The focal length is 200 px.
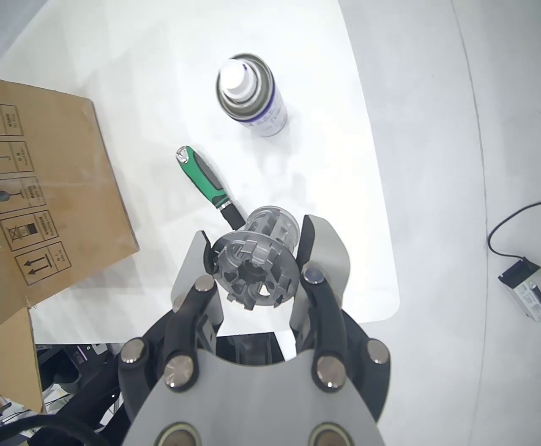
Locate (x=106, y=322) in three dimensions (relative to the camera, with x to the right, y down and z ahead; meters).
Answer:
(-0.329, 0.219, 0.415)

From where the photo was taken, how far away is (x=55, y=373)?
1.073m

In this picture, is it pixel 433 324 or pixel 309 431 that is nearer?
pixel 309 431

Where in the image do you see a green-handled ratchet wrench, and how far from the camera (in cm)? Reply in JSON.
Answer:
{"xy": [203, 178], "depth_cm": 25.0}

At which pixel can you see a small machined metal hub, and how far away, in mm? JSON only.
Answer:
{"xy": [249, 264], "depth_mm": 108}

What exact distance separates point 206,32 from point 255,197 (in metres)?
0.201

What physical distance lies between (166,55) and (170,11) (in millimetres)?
49

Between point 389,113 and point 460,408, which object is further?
point 460,408

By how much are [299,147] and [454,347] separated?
4.079ft

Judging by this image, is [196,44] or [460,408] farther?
[460,408]

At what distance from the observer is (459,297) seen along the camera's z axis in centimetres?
79.8

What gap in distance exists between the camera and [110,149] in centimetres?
29.8

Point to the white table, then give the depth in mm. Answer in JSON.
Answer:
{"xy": [338, 181], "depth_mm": 237}

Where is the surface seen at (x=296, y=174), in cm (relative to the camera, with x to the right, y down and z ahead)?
(3.9, -5.3, 24.6)

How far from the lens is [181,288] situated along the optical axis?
3.58 inches

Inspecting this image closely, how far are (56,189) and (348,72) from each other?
1.168 ft

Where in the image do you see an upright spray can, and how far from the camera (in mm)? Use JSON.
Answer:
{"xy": [254, 102], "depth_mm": 144}

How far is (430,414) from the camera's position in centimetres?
97.7

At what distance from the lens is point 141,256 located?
0.343m

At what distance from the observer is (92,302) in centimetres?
41.0

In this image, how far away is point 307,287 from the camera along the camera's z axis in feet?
0.255
